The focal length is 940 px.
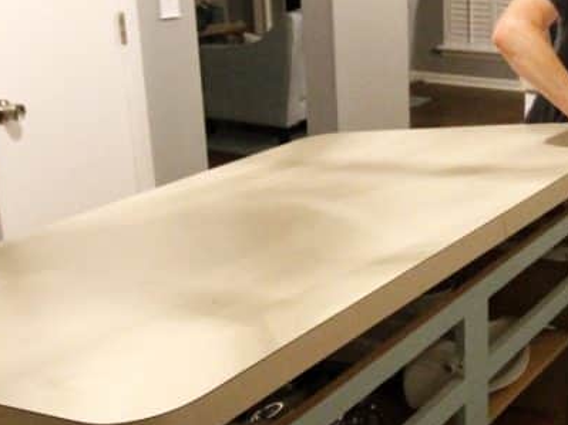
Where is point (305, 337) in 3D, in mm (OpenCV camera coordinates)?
(22, 122, 924)

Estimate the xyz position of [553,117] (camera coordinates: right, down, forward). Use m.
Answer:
(0.58, -0.21, 1.97)

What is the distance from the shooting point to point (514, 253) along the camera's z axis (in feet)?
4.73

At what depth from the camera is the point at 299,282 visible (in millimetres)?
1054

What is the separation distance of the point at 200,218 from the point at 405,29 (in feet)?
7.99

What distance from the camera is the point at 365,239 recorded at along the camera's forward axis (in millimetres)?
1187

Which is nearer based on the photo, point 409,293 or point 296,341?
point 296,341

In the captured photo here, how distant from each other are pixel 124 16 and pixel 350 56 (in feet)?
3.20

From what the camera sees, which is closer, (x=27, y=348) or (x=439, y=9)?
(x=27, y=348)

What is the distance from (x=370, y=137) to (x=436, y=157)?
0.76 ft

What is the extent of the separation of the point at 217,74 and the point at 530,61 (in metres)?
4.08

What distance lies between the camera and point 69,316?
3.35 ft

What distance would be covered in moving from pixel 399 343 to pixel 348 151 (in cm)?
61

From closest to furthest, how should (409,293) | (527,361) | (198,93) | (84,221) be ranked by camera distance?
(409,293) < (84,221) < (527,361) < (198,93)

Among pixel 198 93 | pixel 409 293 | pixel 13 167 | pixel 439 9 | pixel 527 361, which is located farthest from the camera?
pixel 439 9

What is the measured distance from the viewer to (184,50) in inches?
111

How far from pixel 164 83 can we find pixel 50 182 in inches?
18.2

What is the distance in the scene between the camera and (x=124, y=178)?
2.72m

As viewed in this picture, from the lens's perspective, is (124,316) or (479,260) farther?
(479,260)

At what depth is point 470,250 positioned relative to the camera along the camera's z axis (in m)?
1.19

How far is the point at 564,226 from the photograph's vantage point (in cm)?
160

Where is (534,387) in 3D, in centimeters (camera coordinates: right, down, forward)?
(51, 36, 185)

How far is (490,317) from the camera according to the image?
5.75 feet
